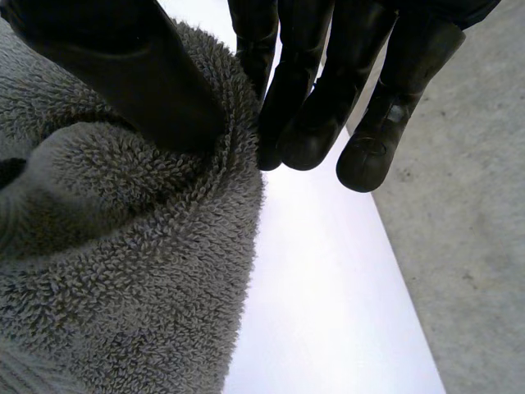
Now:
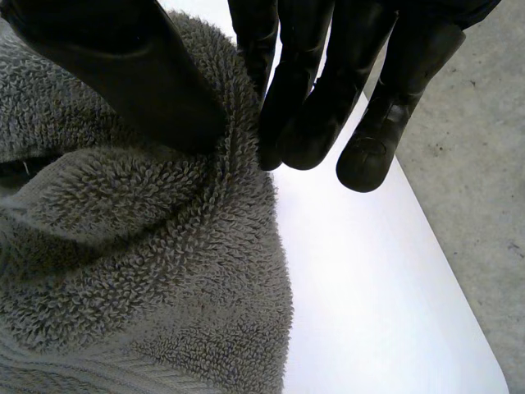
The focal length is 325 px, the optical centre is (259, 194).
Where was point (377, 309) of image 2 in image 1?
[325, 331]
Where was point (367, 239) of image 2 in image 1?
[323, 260]
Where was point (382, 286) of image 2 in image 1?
[333, 308]
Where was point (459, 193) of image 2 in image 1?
[422, 220]
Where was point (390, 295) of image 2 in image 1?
[341, 318]
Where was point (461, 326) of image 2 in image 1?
[411, 351]
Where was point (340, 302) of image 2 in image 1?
[286, 323]
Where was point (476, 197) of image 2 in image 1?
[437, 225]
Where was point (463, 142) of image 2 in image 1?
[429, 170]
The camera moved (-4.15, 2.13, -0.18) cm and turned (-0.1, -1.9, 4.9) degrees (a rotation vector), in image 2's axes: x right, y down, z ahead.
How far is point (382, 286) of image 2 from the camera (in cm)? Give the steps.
Match in image 1: (333, 308)
Lens distortion: small
Corrected for the turn = (333, 308) rotated by (0.1, 1.9, -4.9) degrees = (354, 301)
Disparity in x = 354 - 382 = -28 px
Pixels from centre = 354 - 259 = 95 px
Depth = (focal length · move right - pixels from centre · move ahead) / disparity = (325 · (-4.15) - 95 · (-0.18)) / (-28) = (-1348.75 - (-17.1)) / (-28) = -1331.65 / (-28) = 47.6 cm
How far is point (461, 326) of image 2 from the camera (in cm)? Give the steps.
Match in image 1: (411, 351)
Lens distortion: small
Corrected for the turn = (411, 351) rotated by (0.1, 1.9, -4.9) degrees = (437, 339)
Disparity in x = 437 - 461 = -24 px
Pixels from centre = 437 - 259 = 178 px
Depth = (focal length · move right - pixels from centre · move ahead) / disparity = (325 · (-4.15) - 178 · (-0.18)) / (-24) = (-1348.75 - (-32.04)) / (-24) = -1316.71 / (-24) = 54.9 cm
